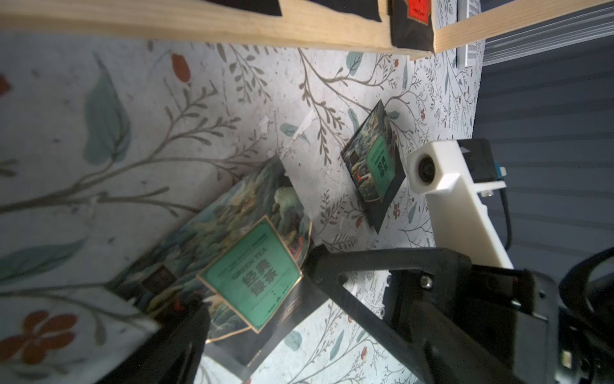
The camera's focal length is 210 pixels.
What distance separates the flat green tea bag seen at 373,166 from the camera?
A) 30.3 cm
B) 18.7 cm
B) 18.7 cm
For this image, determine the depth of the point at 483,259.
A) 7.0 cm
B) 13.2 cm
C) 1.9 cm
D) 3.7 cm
B) 13.2 cm
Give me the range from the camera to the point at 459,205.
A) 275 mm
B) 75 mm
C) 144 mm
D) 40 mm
C) 144 mm
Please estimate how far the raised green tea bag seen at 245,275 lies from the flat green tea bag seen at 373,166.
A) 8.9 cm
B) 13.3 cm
B) 13.3 cm
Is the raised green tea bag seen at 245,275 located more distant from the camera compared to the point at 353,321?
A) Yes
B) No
B) No
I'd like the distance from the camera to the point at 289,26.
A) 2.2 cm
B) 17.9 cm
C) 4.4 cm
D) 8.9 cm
D) 8.9 cm
